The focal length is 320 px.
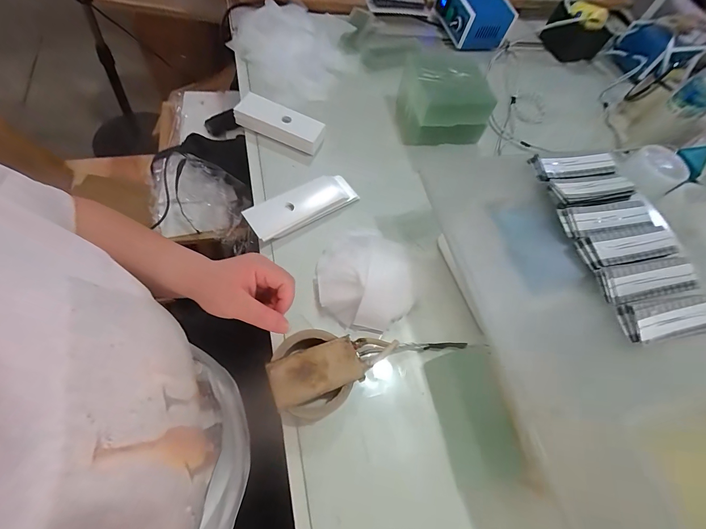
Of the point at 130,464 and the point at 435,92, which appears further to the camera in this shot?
the point at 435,92

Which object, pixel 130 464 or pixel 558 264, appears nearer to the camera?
pixel 130 464

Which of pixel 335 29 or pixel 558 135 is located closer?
pixel 335 29

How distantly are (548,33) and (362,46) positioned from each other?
1.635 feet

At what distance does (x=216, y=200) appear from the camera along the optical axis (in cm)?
71.4

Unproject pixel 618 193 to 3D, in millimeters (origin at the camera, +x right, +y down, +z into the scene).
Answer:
(361, -96, 436)

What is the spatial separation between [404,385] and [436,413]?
0.05 metres

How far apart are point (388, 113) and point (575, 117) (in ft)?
1.45

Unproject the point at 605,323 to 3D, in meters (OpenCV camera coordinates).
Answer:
(0.284, 0.067, 0.360)

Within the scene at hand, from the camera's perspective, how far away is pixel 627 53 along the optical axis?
32.75 inches

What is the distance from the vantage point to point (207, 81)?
1300mm

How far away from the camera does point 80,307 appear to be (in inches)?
9.46

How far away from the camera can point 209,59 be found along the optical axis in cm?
128.8

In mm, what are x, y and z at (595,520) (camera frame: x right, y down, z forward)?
(228, 240, 301)

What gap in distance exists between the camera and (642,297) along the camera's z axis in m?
0.36

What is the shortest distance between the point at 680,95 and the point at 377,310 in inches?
26.98

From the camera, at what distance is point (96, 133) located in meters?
1.49

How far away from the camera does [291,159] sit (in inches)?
21.34

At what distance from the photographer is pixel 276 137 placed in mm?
545

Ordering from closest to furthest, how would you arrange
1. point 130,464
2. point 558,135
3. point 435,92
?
point 130,464 → point 435,92 → point 558,135

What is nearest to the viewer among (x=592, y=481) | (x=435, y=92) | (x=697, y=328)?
(x=592, y=481)

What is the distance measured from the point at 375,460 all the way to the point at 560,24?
102.9 cm

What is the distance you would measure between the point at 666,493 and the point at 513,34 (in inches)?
36.74
